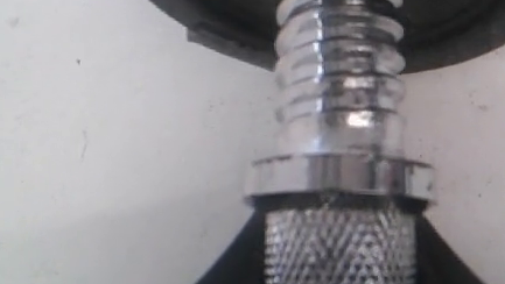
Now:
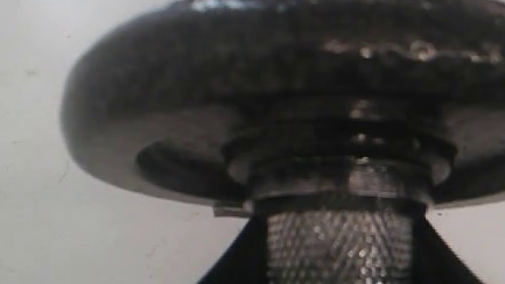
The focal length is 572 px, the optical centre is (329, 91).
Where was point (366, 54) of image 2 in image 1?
moved
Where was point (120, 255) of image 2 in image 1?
[162, 230]
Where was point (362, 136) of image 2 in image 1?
moved
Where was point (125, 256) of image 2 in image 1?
[167, 231]
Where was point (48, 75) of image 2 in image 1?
[28, 10]
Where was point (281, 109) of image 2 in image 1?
moved
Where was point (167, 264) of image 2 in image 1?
[216, 235]
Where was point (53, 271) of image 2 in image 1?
[93, 259]
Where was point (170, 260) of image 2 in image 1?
[219, 229]
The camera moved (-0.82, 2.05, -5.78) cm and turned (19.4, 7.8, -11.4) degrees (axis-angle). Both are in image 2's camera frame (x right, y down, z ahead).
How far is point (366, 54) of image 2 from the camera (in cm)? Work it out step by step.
Same point in image 1: it moved, so can't triangulate
Estimated depth ≈ 5.5 cm
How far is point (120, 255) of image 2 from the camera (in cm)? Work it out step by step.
Same point in image 1: (162, 230)
Lens distortion: small
Corrected for the turn = (162, 230) rotated by (-19.4, -7.8, 11.4) degrees = (-12, 423)
Parallax in y = 423 − 255 = 168 px
Pixels from centre = 423 − 91 = 332 px
Depth = (focal length × move down − pixels from centre × move ahead) ÷ parallax = (572 × 2.05 − 332 × (-5.78)) ÷ 168 = (1172.6 − (-1918.96)) ÷ 168 = 3091.56 ÷ 168 = 18.4 cm
